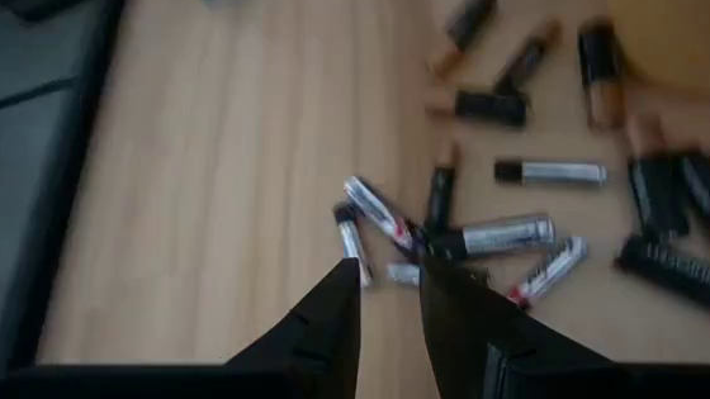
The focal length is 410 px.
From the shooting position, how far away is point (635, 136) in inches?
6.41

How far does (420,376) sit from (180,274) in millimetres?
152

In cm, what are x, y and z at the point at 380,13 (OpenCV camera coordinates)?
(1.5, -11.2, 24.9)

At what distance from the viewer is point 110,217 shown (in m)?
0.282

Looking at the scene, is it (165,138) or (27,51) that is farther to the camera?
(27,51)

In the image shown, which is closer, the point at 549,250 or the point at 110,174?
the point at 549,250

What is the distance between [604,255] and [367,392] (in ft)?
0.371

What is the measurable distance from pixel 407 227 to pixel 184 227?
0.478 feet

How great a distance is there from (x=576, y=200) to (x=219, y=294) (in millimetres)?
183

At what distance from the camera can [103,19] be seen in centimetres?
35.2

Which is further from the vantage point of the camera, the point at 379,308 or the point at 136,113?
the point at 136,113

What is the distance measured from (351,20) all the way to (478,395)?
0.238m

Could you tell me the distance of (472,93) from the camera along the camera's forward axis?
0.194 metres

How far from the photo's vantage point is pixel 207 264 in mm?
236

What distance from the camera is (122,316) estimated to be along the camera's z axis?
0.814 feet

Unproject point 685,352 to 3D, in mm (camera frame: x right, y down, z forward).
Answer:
(115, 53, 143)

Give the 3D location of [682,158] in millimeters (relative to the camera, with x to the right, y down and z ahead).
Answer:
(122, -15, 155)

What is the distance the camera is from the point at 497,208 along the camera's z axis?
7.25 inches

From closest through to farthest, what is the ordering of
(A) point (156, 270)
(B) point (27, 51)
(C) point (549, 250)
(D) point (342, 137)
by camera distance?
1. (C) point (549, 250)
2. (D) point (342, 137)
3. (A) point (156, 270)
4. (B) point (27, 51)

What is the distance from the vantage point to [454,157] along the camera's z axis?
7.76 inches

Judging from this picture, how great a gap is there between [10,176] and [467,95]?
2.435m

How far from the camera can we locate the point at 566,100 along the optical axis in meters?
0.188

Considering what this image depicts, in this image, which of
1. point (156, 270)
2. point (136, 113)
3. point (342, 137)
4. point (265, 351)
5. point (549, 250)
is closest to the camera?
point (265, 351)
